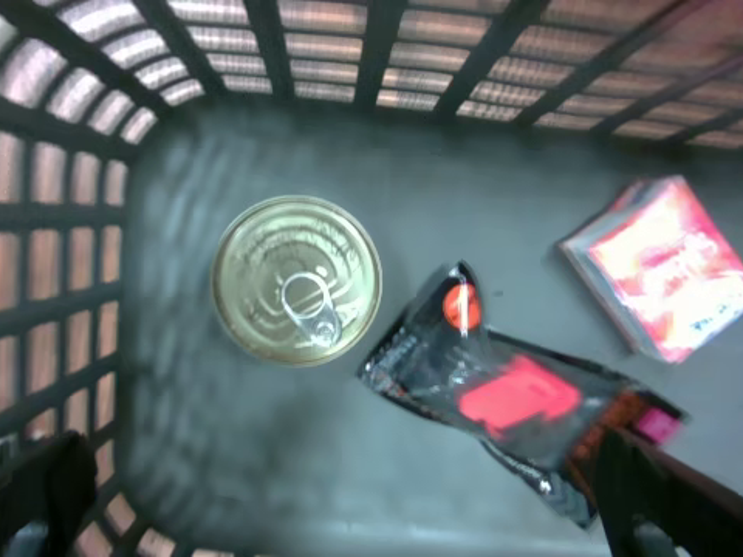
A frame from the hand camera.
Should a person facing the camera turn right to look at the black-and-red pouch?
no

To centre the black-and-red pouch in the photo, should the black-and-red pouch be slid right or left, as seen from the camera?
left

